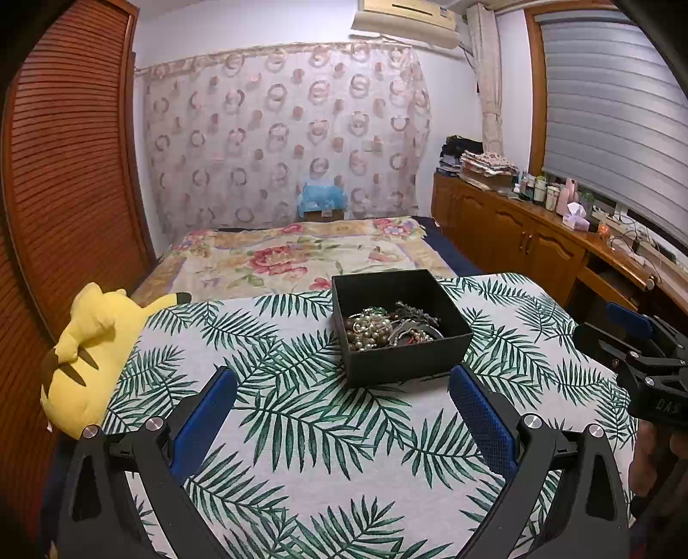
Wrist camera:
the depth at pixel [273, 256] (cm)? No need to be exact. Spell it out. One hundred sixteen centimetres
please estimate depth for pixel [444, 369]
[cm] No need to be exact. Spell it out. Twenty-six centimetres
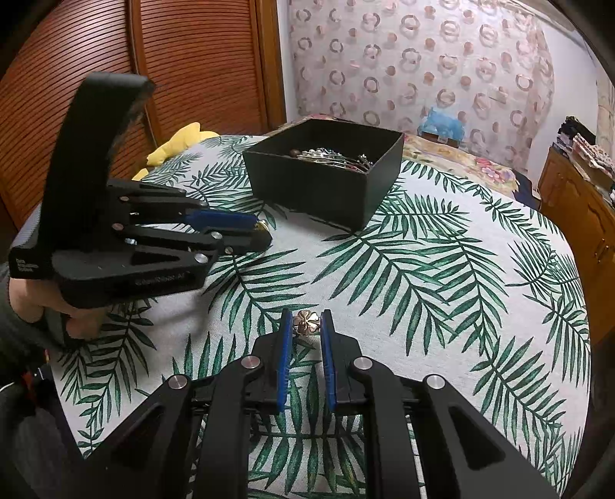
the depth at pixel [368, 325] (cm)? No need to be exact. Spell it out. Fourteen centimetres
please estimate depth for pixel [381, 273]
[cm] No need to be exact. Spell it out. Seventeen centimetres
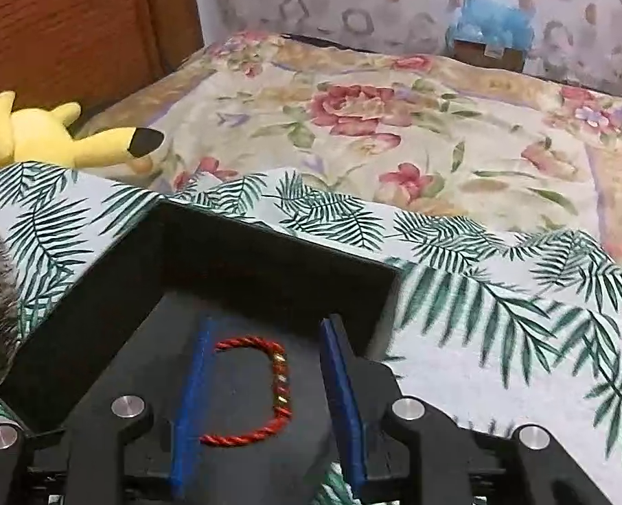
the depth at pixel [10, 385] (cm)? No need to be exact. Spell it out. Fourteen centimetres
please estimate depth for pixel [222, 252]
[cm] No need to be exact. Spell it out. Twenty centimetres
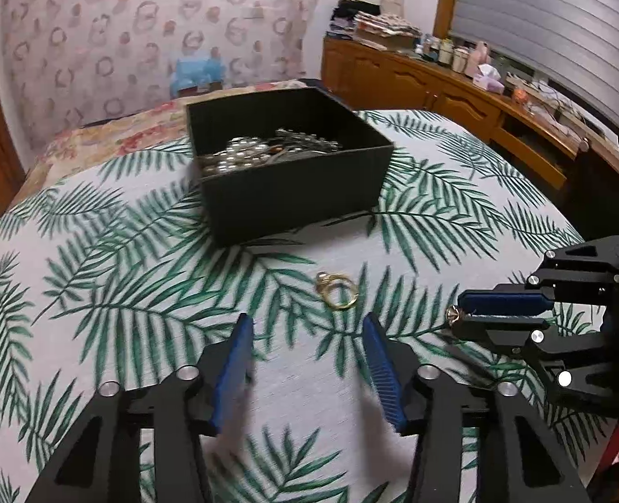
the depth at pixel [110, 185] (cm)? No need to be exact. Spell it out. Twenty-one centimetres
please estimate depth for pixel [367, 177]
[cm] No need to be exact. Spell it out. Eighteen centimetres
